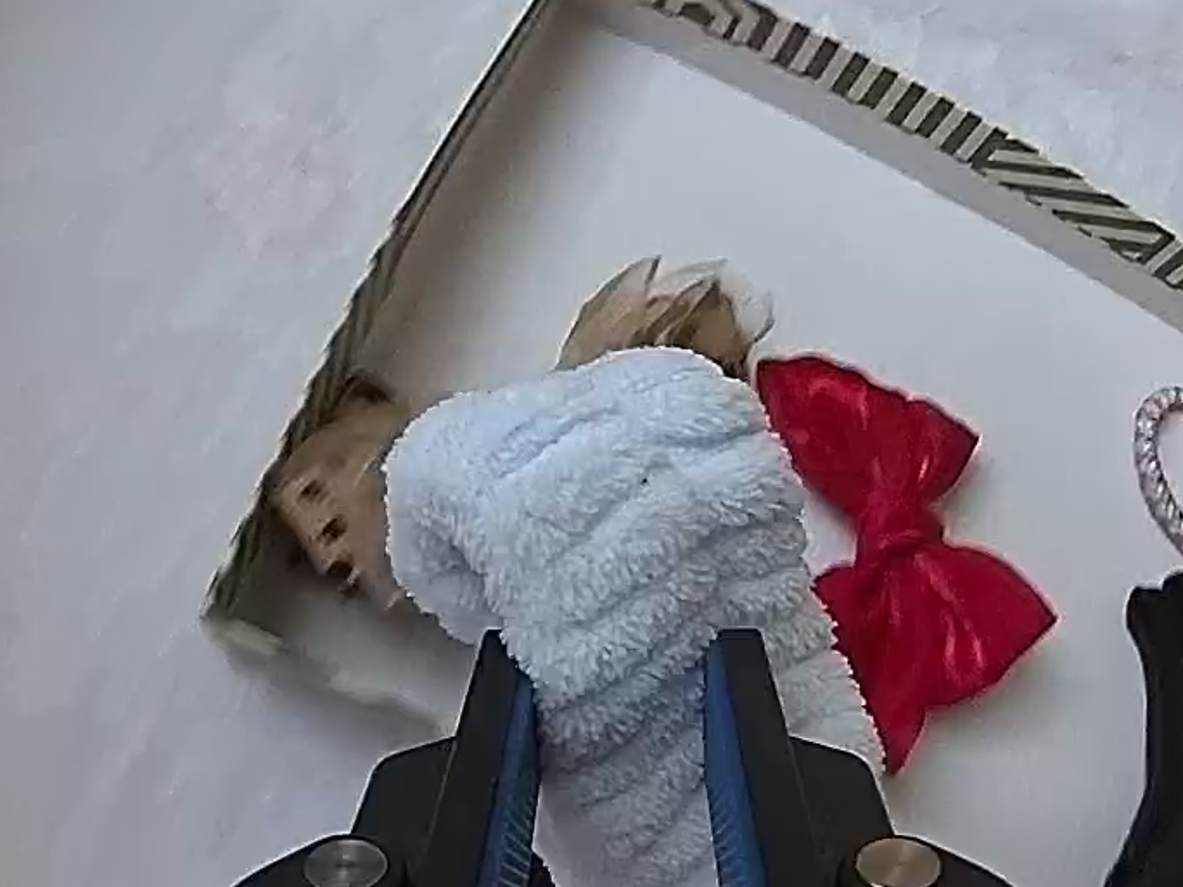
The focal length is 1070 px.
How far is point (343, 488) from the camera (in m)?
0.208
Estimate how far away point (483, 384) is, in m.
0.270
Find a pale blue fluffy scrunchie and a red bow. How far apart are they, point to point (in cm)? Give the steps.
Pale blue fluffy scrunchie: at (611, 512), depth ~ 11.1 cm
Red bow: at (929, 614), depth ~ 25.5 cm
Difference across the image ~ 8.9 cm
Depth difference = 25.5 - 11.1 = 14.4 cm
Straight-line distance = sqrt(difference across the image**2 + depth difference**2) = sqrt(8.9**2 + 14.4**2) = 16.9 cm
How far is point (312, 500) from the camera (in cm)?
20.9
